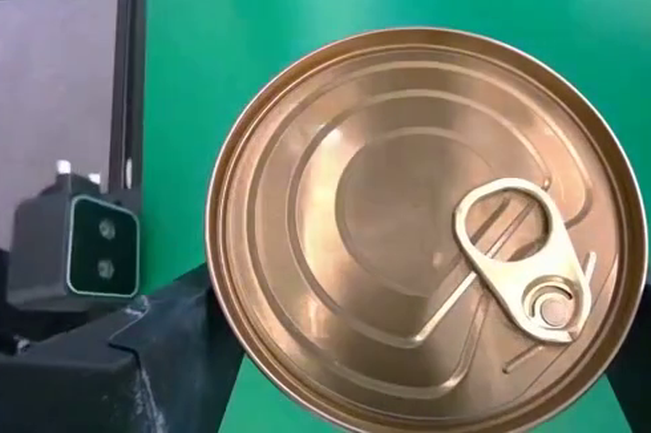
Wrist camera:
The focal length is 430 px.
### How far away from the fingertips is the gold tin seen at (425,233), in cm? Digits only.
2.8

